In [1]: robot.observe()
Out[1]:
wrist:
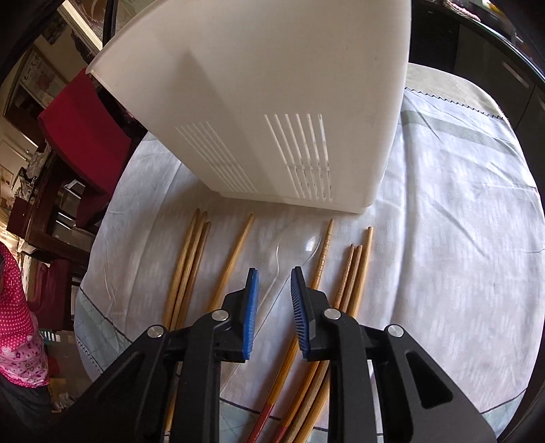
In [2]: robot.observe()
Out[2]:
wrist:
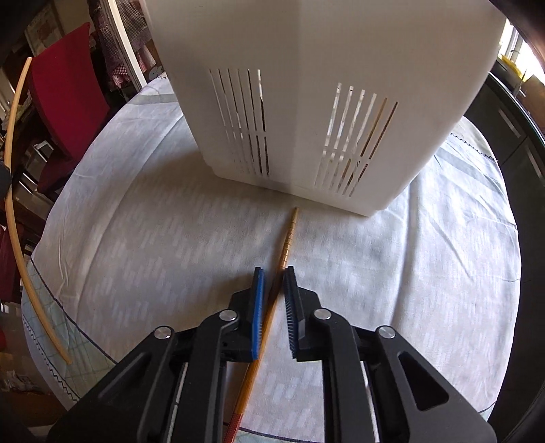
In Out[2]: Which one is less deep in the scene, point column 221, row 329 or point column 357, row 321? Point column 221, row 329, by the look of it.
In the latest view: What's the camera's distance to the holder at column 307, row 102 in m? 0.072 metres from the camera.
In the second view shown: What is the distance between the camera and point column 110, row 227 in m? Approximately 0.147 metres.
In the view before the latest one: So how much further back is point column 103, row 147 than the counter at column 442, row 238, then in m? Point column 103, row 147 sits 0.574 metres further back.
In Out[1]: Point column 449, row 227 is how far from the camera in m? Approximately 0.132 metres.
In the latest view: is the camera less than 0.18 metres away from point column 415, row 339 Yes
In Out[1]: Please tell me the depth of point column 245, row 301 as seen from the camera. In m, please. The camera is 0.090 metres from point column 245, row 301.
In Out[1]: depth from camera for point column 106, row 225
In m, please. I'd say 0.273 metres.
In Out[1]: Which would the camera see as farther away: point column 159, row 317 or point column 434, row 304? Point column 159, row 317.
